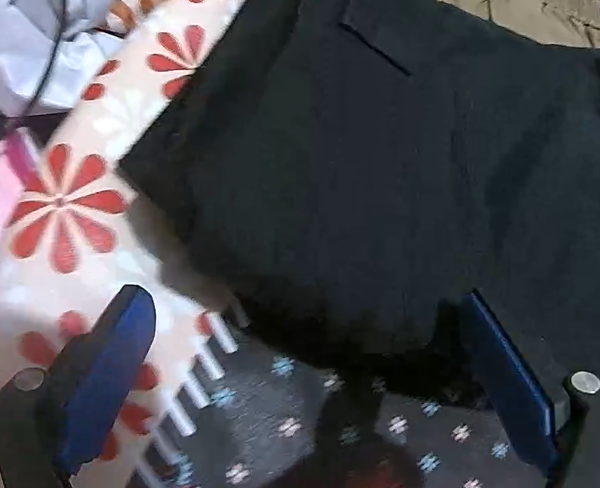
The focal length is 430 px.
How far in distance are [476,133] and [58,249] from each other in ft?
0.562

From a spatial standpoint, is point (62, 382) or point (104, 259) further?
point (104, 259)

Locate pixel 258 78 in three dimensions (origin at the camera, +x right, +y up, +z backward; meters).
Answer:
(-0.015, 0.057, -0.143)

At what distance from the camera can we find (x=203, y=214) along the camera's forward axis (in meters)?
0.117

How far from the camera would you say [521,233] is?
0.164 meters

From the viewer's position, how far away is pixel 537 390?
73mm

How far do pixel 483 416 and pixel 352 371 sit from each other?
58 millimetres

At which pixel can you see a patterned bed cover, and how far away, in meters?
[80,209], 0.118 meters

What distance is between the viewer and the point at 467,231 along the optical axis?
6.05 inches

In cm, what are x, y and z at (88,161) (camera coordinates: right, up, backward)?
(-6.7, 2.4, -12.4)

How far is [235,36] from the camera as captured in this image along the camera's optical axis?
0.480 feet

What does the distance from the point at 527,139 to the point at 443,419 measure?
135 mm

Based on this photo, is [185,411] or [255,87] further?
[255,87]

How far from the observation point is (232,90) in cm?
13.7

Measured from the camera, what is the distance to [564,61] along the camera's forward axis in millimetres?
220

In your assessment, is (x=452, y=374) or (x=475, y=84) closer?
(x=452, y=374)

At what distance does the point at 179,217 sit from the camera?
124 mm

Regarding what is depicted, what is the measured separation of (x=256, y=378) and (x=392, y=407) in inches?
1.94
